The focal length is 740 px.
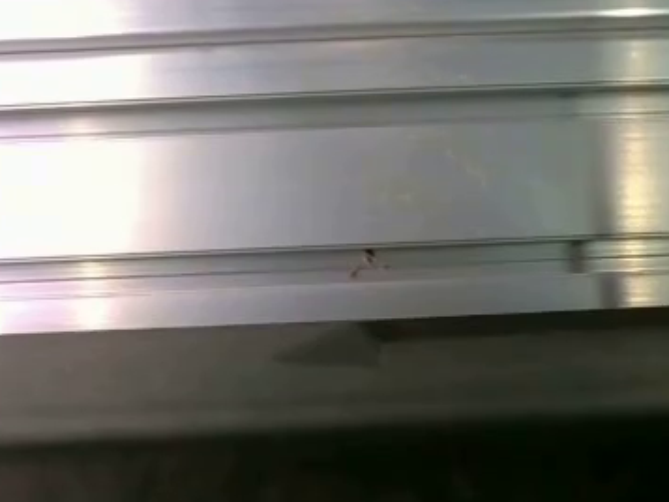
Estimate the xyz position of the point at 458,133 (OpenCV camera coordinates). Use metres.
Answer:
(0.032, -0.030, 0.189)

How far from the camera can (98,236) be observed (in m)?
0.192

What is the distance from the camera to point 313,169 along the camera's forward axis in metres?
0.191

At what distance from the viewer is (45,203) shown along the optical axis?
0.637 ft

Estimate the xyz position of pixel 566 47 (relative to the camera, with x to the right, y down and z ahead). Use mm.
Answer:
(59, -52, 186)

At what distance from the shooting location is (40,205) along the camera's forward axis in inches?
7.64

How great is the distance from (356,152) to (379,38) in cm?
2.9

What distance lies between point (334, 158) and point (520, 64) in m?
0.053

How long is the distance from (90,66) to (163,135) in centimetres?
2.4

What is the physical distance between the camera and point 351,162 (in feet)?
0.625

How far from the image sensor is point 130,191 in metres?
0.194

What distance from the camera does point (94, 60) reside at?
19.2 centimetres

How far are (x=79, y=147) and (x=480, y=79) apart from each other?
104 mm

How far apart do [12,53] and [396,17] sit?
0.316 feet

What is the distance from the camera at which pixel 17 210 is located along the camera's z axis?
194 millimetres

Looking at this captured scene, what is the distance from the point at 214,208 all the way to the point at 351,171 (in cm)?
3.6

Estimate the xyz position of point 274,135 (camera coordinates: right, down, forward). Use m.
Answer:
(-0.015, -0.029, 0.193)

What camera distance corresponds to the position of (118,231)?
0.192 m
